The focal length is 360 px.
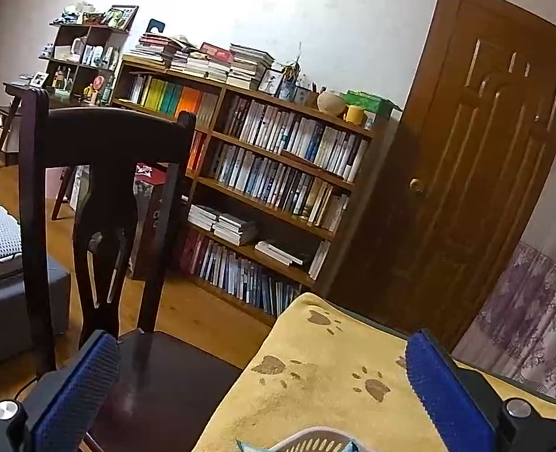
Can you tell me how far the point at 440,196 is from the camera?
1.702 metres

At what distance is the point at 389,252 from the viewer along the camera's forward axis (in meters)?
1.836

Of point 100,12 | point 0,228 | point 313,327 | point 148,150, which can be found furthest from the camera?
point 100,12

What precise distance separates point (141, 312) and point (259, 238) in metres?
1.196

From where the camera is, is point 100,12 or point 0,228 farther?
point 100,12

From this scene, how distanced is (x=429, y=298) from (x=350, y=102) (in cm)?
108.2

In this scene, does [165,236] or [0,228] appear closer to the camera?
[165,236]

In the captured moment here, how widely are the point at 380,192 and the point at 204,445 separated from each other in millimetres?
1681

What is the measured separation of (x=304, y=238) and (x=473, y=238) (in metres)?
0.897

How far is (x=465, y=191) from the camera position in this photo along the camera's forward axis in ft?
5.415

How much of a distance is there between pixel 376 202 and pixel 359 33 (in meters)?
0.923

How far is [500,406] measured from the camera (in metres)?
0.067

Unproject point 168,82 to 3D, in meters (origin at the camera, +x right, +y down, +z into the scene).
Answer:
(-0.648, -0.866, 1.983)

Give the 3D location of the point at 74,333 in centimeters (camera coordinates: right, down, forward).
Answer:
(-83.2, 43.9, 126.2)

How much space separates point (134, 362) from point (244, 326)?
1137 millimetres

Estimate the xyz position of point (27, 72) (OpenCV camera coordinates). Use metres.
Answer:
(-2.487, -1.573, 2.741)

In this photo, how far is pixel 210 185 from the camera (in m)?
1.882

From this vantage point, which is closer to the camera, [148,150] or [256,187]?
[148,150]

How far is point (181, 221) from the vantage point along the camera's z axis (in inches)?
78.15

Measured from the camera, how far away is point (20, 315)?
0.950 m

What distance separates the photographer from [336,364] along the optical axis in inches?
18.62

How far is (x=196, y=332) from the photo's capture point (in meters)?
1.632

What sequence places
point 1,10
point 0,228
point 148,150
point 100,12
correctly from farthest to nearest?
point 1,10 → point 100,12 → point 0,228 → point 148,150
